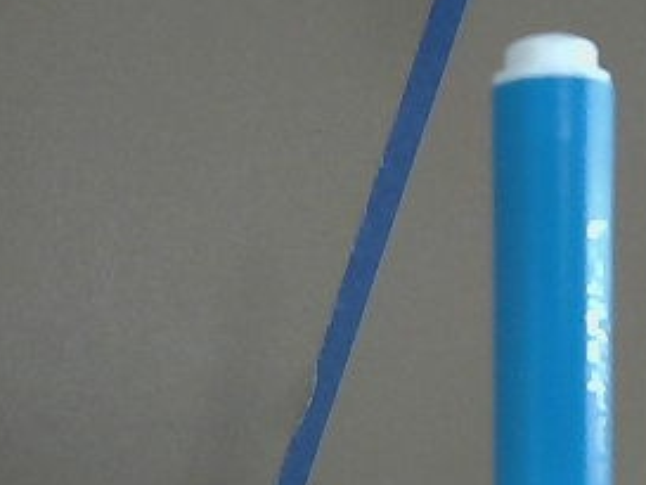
Question: What depth would a depth sensor at the camera report for the spot at 375,81, in cm?
Answer: Depth: 34.0 cm.

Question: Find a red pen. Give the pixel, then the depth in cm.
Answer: I don't see any red pen in this image.

Question: which is deeper the spot at 152,417 or the blue pen
Answer: I think the spot at 152,417.

